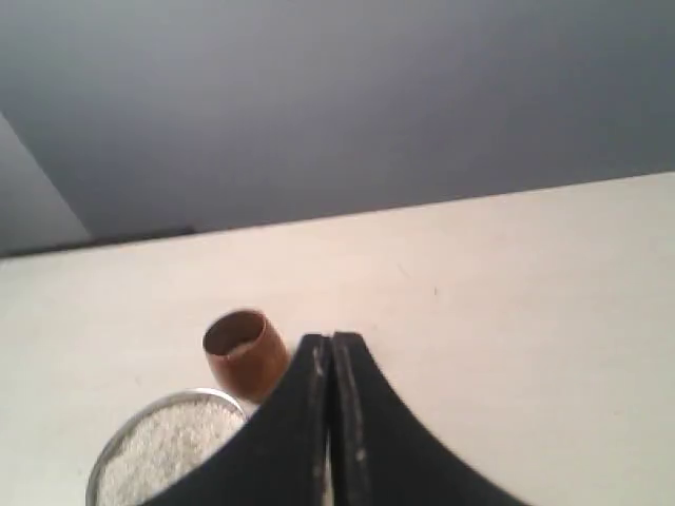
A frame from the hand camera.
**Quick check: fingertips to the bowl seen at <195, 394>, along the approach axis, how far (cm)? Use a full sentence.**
Only counting the approach direction, the bowl seen at <195, 394> is forward of the fingertip plane by 29.5 cm.

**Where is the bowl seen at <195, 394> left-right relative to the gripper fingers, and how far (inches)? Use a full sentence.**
Lining my fingers up with the bowl seen at <195, 394> takes a sideways move of 4.9 in to the left.

